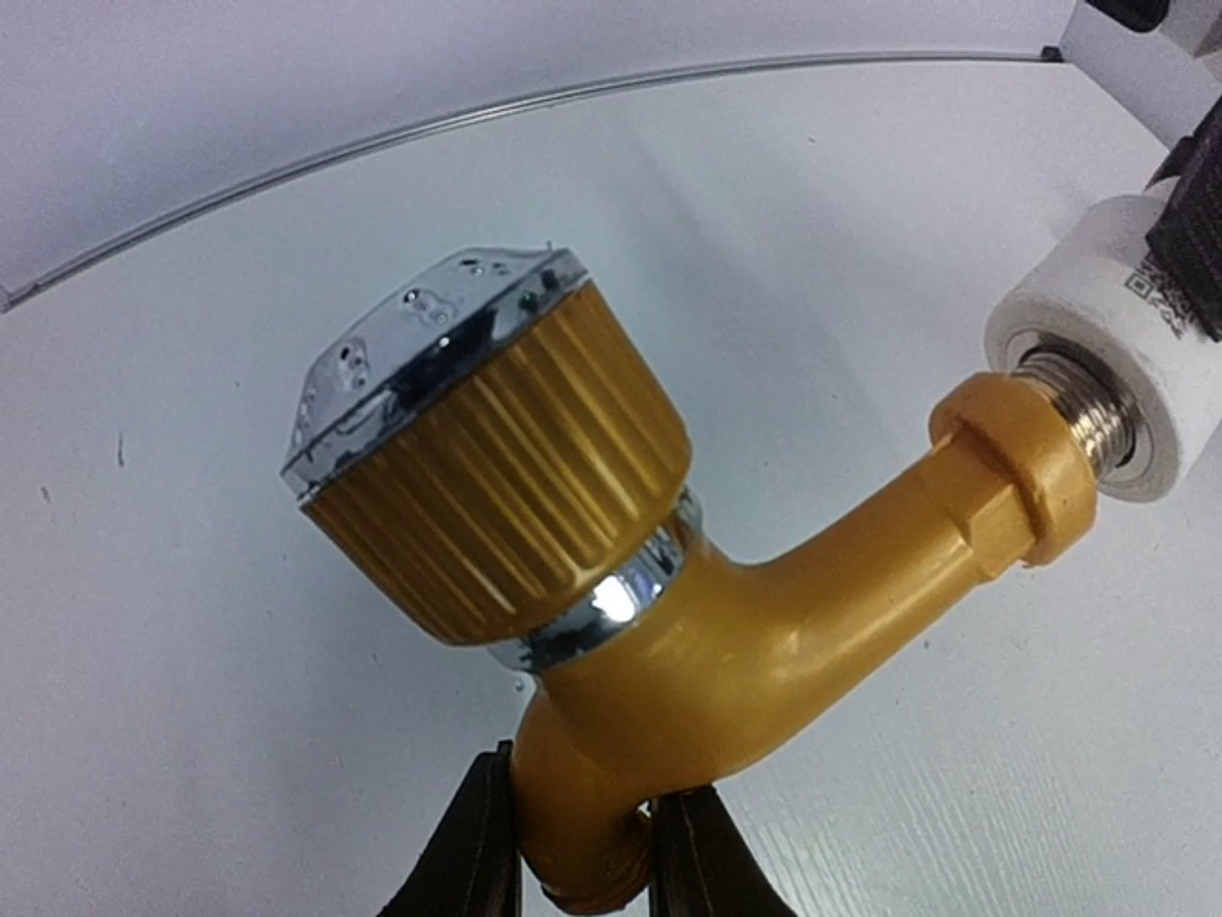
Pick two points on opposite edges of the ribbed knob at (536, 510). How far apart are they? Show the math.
True span ≈ 2.2 cm
Endpoints: (446, 394), (595, 584)
Apparent span = √((595 - 446)² + (584 - 394)²) = 241 px
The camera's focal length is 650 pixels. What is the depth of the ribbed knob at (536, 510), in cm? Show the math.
Depth = focal length · true span / apparent span = 650 · 2.2 / 241 = 5.9 cm
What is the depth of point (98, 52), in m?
0.294
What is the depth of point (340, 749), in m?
0.233
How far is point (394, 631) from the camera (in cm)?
25.7
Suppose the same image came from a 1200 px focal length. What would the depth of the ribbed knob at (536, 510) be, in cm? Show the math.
Depth = focal length · true span / apparent span = 1200 · 2.2 / 241 = 11.0 cm
